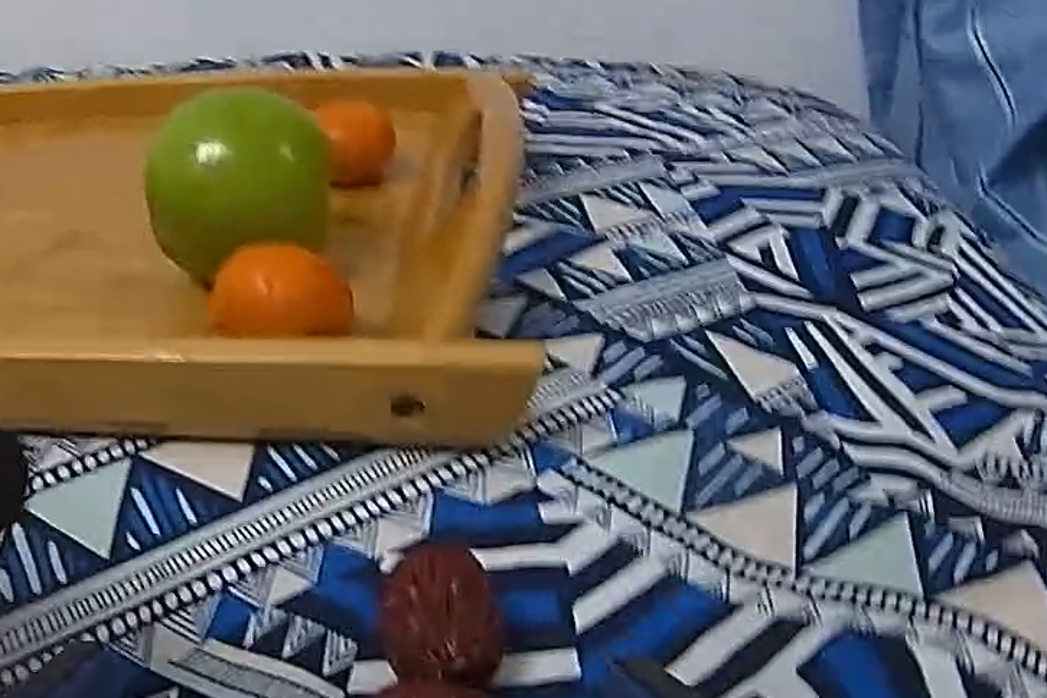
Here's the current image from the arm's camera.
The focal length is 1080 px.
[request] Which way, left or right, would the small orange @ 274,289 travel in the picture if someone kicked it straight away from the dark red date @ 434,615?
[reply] left
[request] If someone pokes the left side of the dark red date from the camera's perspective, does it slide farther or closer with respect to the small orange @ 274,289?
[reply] farther
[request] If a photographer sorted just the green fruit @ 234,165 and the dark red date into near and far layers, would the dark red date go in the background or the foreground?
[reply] the foreground
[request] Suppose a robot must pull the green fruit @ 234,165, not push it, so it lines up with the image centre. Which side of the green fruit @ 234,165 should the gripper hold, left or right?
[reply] right
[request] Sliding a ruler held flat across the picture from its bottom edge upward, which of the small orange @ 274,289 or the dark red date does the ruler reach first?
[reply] the dark red date
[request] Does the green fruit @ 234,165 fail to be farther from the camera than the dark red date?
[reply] no
